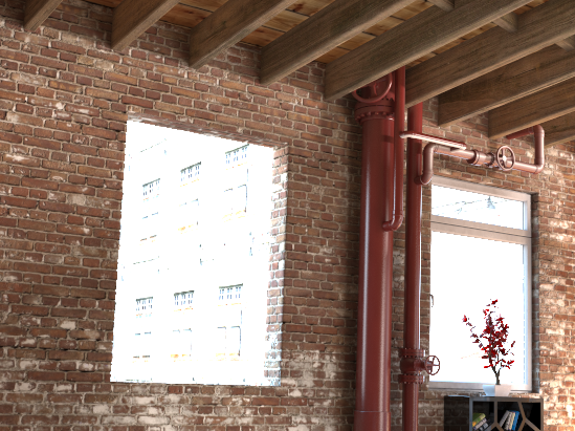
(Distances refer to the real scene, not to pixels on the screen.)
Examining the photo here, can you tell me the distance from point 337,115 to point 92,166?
2.08 m

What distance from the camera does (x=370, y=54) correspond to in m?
6.76

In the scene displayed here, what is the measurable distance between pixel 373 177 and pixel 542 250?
7.15 ft

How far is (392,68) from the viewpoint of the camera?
658cm

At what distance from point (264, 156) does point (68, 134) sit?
74.1 feet

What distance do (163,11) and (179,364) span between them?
1059 inches

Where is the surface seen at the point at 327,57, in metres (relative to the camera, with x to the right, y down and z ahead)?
(0.30, -1.21, 7.10)

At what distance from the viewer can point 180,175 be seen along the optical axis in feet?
110

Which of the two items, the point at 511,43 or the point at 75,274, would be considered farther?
the point at 511,43

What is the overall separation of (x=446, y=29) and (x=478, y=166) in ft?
7.19

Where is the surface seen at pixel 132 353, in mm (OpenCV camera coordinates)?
(-5868, 5269, 35189)

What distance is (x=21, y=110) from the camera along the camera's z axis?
232 inches

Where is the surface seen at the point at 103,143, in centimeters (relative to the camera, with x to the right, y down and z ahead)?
(-122, -48, 616)

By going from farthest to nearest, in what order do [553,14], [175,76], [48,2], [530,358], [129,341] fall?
[129,341] → [530,358] → [175,76] → [553,14] → [48,2]

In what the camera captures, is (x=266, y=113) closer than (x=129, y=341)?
Yes

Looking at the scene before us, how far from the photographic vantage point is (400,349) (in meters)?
7.05

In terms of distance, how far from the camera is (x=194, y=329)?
31.1 m

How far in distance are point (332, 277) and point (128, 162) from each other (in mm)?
31820

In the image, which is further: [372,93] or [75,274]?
[372,93]

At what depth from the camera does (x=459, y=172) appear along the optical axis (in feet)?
25.9

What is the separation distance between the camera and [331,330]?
6950 mm

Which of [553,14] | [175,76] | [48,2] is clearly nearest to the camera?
[48,2]

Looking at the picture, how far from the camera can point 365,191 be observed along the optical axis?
7.05 m
